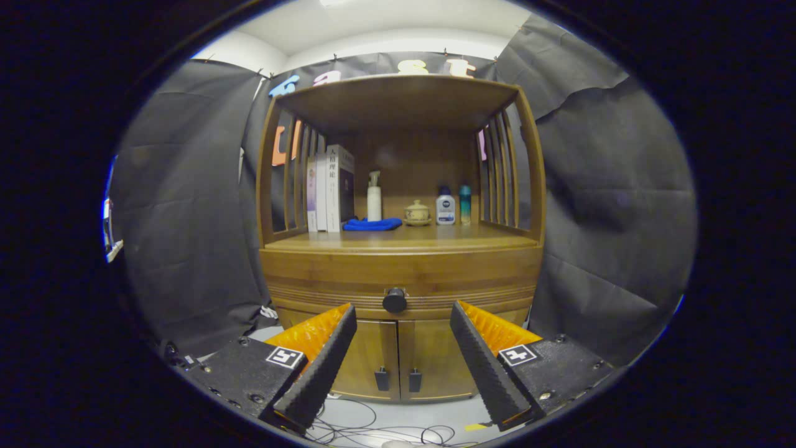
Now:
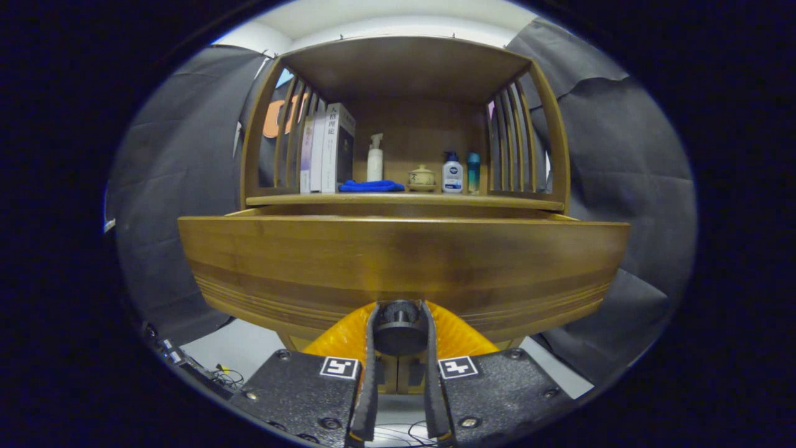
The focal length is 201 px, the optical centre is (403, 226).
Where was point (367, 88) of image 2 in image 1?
[362, 124]
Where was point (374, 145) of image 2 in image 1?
[373, 183]
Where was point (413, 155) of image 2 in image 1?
[409, 189]
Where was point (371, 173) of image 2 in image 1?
[371, 211]
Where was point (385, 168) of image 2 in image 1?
[383, 205]
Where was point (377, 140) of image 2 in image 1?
[375, 177]
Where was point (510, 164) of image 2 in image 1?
[498, 197]
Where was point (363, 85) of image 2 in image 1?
[358, 122]
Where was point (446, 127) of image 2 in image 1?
[439, 159]
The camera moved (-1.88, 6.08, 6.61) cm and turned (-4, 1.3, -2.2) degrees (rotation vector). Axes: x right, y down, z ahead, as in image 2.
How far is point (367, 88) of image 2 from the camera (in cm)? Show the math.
Same point in image 1: (362, 124)
Lens distortion: too large to triangulate
Estimated depth ≈ 44.6 cm
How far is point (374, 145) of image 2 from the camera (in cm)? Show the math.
Same point in image 1: (373, 183)
Lens distortion: too large to triangulate
Estimated depth ≈ 53.6 cm
